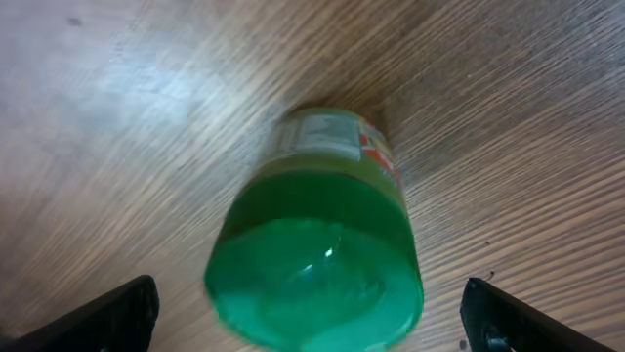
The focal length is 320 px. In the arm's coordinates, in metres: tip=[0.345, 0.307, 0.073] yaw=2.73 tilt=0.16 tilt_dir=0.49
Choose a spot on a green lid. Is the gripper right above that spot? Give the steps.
Green lid: pixel (322, 243)
Going straight down, the gripper lands at: (308, 291)
Gap right in the image ≈ 0.004 m
Gap up in the image ≈ 0.021 m
Image right, in the arm's axes = (cos(yaw), sin(yaw)) = (cos(2.73), sin(2.73)) = (-0.916, 0.400)
Image up, in the arm's axes = (-sin(yaw), cos(yaw)) = (-0.400, -0.916)
Move = gap right × image right + gap up × image up = 0.004 × (-0.916, 0.400) + 0.021 × (-0.400, -0.916) = (-0.012, -0.018) m
Goal = tip + move = (0.345, 0.307) + (-0.012, -0.018) = (0.333, 0.289) m
Length of the move = √((-0.012)² + (-0.018)²) = 0.022 m
Lined up (within 0.02 m)? 0.022 ≥ 0.02, so no
